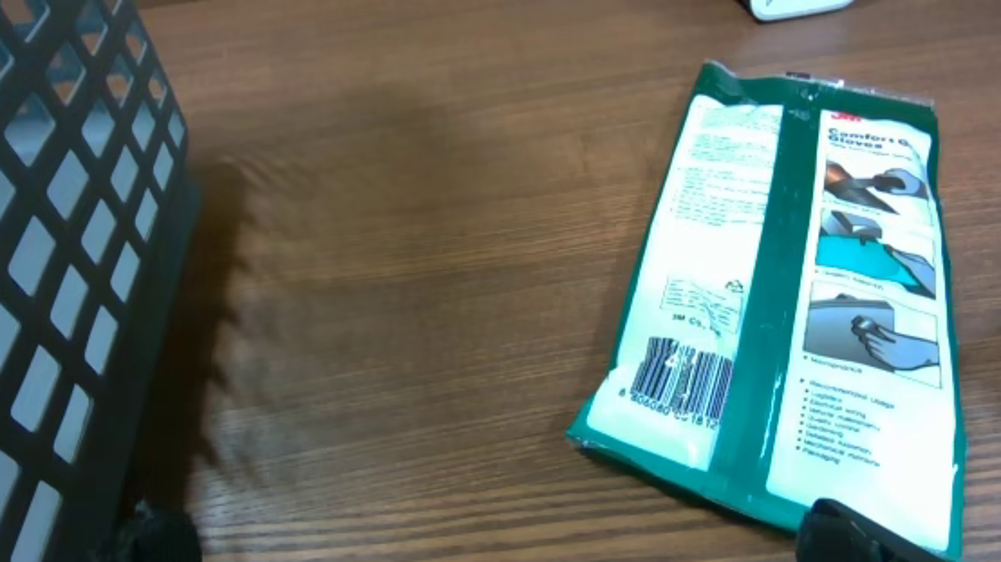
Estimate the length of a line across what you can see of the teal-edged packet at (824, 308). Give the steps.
Real span ≈ 13.2 cm
Edge pixels: (634, 276), (953, 330)
Span in pixels = sqrt((953 - 634)^2 + (330 - 276)^2) = 324 px
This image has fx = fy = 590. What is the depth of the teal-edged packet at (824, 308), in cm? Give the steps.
Depth = focal length * real span / span in pixels = 590 * 13.2 / 324 = 24.0 cm
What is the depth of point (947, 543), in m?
0.20
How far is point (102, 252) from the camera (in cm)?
23.1
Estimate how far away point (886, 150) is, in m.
0.31
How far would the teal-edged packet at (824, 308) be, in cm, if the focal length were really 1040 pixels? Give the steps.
Depth = focal length * real span / span in pixels = 1040 * 13.2 / 324 = 42.4 cm
